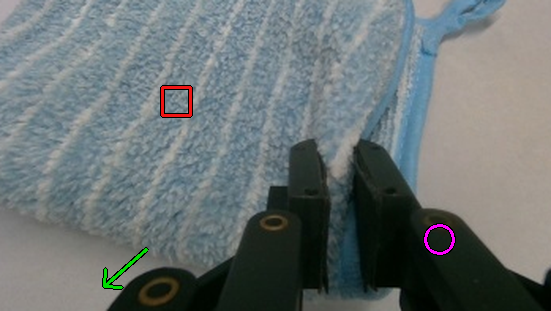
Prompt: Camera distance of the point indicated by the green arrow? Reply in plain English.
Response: I'd say 11.6 centimetres.

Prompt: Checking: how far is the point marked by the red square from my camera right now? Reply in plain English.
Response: Its depth is about 10.5 centimetres.

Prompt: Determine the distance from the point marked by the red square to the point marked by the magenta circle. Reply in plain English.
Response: About 8.1 centimetres.

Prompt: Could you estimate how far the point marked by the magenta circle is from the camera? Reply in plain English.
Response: Estimated at 5.9 centimetres.

